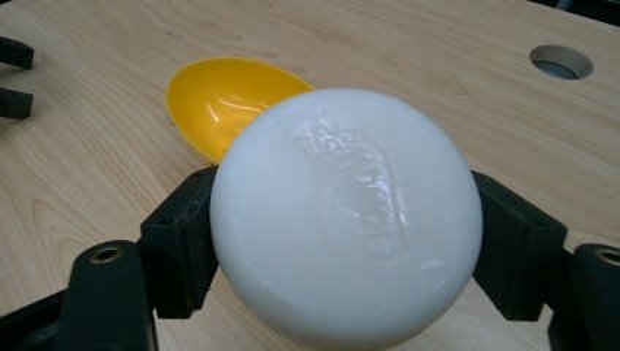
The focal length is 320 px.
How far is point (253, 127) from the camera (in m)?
0.08
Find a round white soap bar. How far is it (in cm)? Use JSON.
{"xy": [347, 215], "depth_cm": 7.1}
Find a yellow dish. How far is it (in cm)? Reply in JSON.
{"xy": [222, 89], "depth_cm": 21.9}
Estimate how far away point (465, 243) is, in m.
0.07
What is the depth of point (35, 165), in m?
0.24
